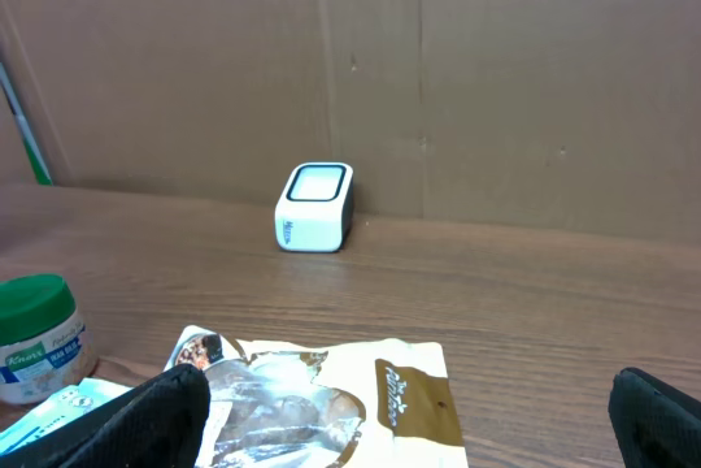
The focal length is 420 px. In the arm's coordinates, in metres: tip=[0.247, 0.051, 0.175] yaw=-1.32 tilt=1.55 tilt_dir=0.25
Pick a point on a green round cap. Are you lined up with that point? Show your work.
Green round cap: pixel (35, 297)
Where the gripper would land if lowered straight down: below the picture
Gap right in the picture ≈ -0.292 m
Gap up in the picture ≈ 0.195 m
Picture right, in the arm's axes = (cos(yaw), sin(yaw)) = (cos(-1.32), sin(-1.32)) = (0.248, -0.969)
Picture up, in the arm's axes = (-sin(yaw), cos(yaw)) = (0.969, 0.248)
Move = gap right * picture right + gap up * picture up = -0.292 * (0.248, -0.969) + 0.195 * (0.969, 0.248) = (0.117, 0.331) m
New position = tip + move = (0.247, 0.051) + (0.117, 0.331) = (0.364, 0.382) m
Length of the move = sqrt(0.117^2 + 0.331^2) = 0.351 m
Lined up (within 0.02 m)? 0.351 >= 0.02, so no
